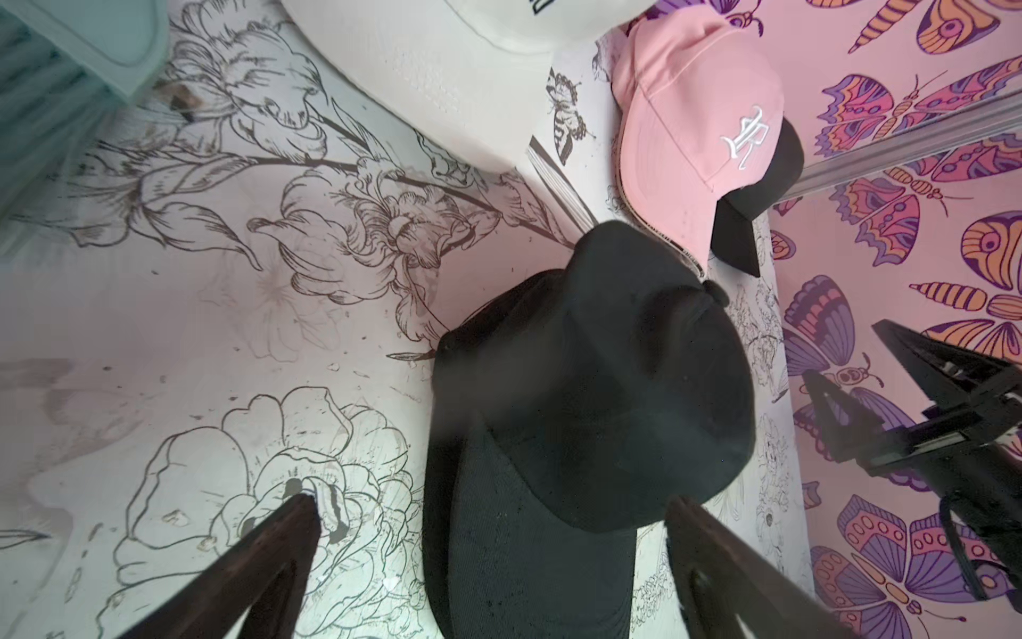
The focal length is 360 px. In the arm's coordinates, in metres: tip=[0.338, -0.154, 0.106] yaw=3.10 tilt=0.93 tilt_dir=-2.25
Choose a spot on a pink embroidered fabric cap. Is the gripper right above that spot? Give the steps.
Pink embroidered fabric cap: pixel (692, 110)
Spot straight below the gripper: (364, 467)
Offset right in the image ≈ 0.245 m
Offset up in the image ≈ 0.265 m
Image right, in the arm's axes = (cos(yaw), sin(yaw)) = (cos(3.10), sin(3.10)) = (-0.999, 0.042)
Image up, in the arm's axes = (-sin(yaw), cos(yaw)) = (-0.042, -0.999)
Move = offset right · image right + offset up · image up = 0.245 · (-0.999, 0.042) + 0.265 · (-0.042, -0.999) = (-0.256, -0.254) m
New position = tip + move = (0.338, -0.154) + (-0.256, -0.254) = (0.082, -0.408) m
Distance to move = √((-0.256)² + (-0.254)²) = 0.361 m
Lined up (within 0.02 m)? 0.361 ≥ 0.02, so no
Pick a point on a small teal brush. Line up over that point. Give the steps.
Small teal brush: pixel (84, 49)
Spot straight below the gripper: (364, 467)
Offset right in the image ≈ -0.110 m
Offset up in the image ≈ 0.136 m
Image right, in the arm's axes = (cos(yaw), sin(yaw)) = (cos(3.10), sin(3.10)) = (-0.999, 0.042)
Image up, in the arm's axes = (-sin(yaw), cos(yaw)) = (-0.042, -0.999)
Move = offset right · image right + offset up · image up = -0.110 · (-0.999, 0.042) + 0.136 · (-0.042, -0.999) = (0.104, -0.140) m
New position = tip + move = (0.338, -0.154) + (0.104, -0.140) = (0.442, -0.294) m
Distance to move = √(0.104² + (-0.140)²) = 0.174 m
Already lined up (within 0.02 m)? 0.174 ≥ 0.02, so no
